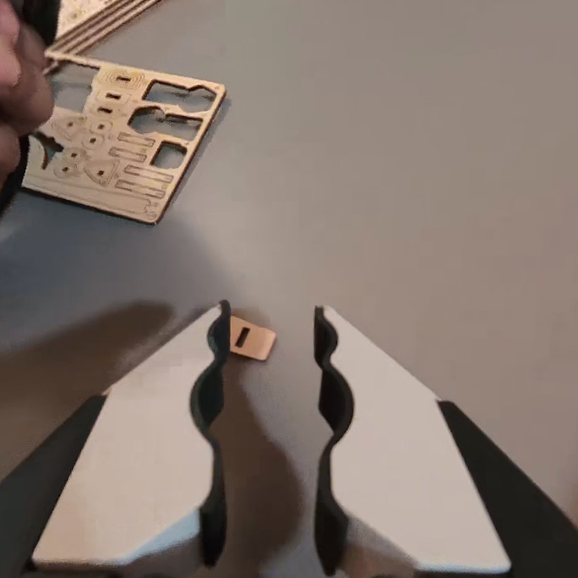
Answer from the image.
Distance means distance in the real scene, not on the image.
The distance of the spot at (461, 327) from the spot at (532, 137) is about 3.9 inches.
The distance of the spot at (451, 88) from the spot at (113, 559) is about 9.6 inches.
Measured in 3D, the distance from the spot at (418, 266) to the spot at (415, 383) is 4.0 inches.
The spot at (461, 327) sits 6.8 inches from the camera.
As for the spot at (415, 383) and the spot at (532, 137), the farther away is the spot at (532, 137).
